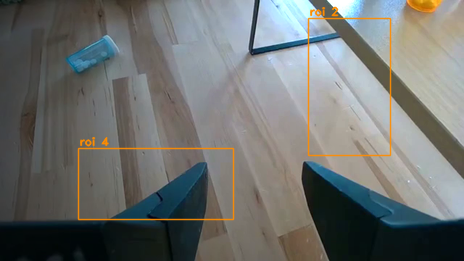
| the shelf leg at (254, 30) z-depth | 329mm |
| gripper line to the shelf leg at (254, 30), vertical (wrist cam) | up: 73mm |
